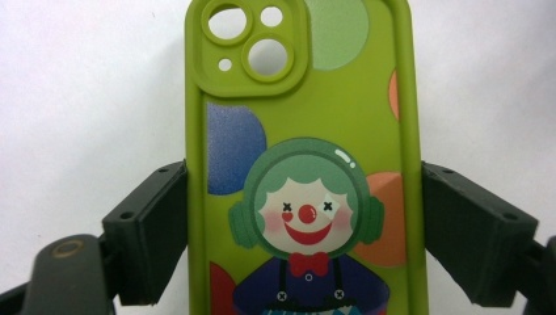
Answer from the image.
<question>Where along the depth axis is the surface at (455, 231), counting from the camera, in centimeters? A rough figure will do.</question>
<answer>7 centimeters</answer>
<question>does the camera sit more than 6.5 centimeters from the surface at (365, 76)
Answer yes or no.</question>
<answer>yes</answer>
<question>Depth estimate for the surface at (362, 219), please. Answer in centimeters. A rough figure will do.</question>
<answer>8 centimeters</answer>
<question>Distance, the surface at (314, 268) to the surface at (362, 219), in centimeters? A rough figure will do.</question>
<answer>2 centimeters</answer>
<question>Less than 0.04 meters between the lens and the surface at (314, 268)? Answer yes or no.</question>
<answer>no</answer>
